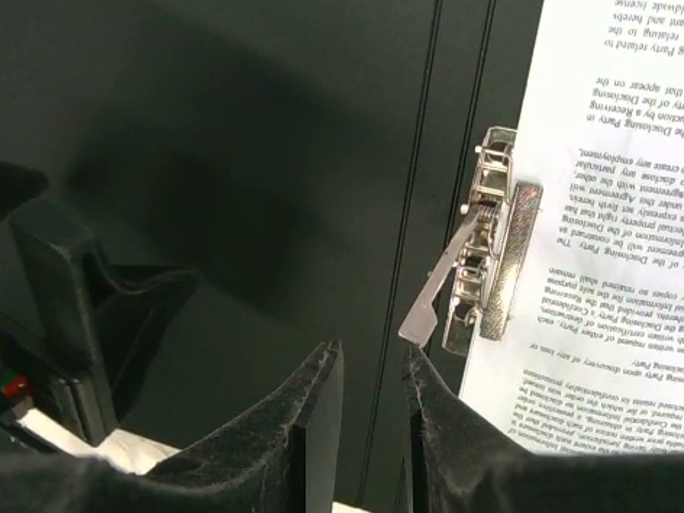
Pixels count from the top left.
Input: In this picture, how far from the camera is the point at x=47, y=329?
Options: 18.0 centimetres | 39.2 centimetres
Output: 18.0 centimetres
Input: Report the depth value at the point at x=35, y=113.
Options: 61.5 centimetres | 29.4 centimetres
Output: 29.4 centimetres
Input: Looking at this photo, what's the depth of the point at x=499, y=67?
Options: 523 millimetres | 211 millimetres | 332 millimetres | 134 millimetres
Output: 211 millimetres
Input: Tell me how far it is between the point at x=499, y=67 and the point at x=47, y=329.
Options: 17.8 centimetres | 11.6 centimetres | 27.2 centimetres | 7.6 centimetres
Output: 17.8 centimetres
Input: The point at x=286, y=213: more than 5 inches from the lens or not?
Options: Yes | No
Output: Yes
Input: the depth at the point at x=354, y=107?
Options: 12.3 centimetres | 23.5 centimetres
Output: 23.5 centimetres
